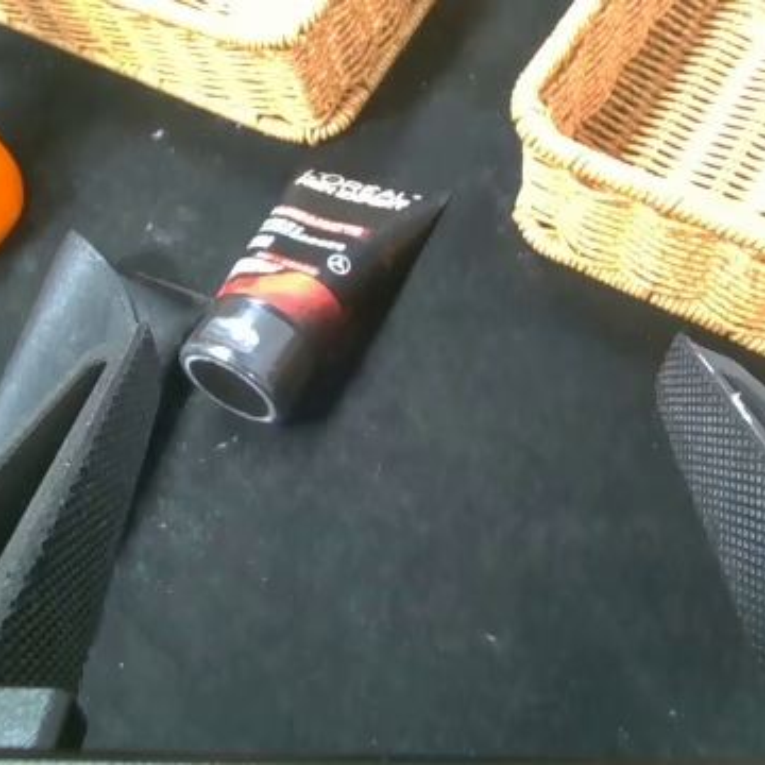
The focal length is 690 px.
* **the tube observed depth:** 28.7 cm
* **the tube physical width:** 5.3 cm
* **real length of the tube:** 12.3 cm
